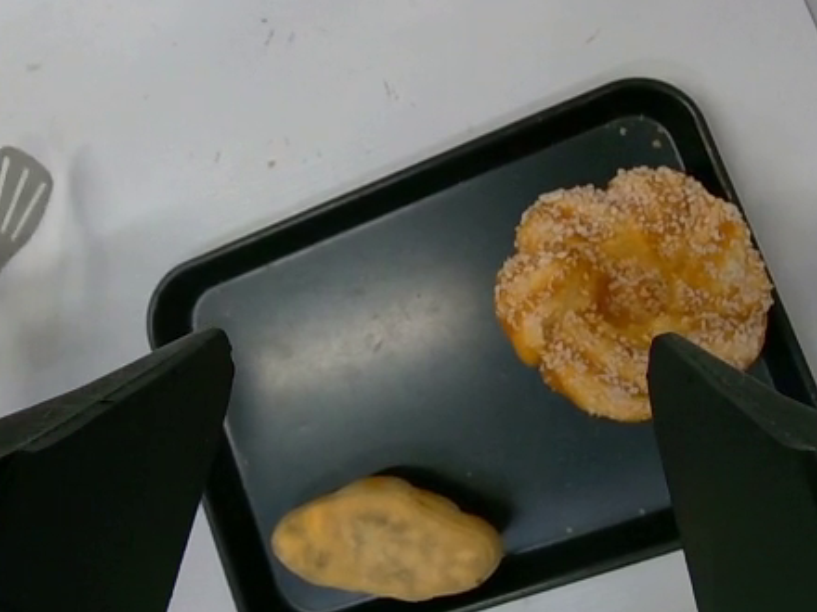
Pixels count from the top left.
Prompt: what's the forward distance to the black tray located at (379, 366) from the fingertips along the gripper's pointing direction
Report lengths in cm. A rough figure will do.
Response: 14 cm.

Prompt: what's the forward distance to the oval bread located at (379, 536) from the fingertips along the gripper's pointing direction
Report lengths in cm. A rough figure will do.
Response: 5 cm.

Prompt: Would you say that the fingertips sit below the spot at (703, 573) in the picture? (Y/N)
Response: N.

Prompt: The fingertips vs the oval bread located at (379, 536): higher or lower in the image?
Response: Higher.

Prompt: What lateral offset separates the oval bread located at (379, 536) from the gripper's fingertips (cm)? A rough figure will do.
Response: 4 cm to the left.

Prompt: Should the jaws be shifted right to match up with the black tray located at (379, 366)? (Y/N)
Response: N.

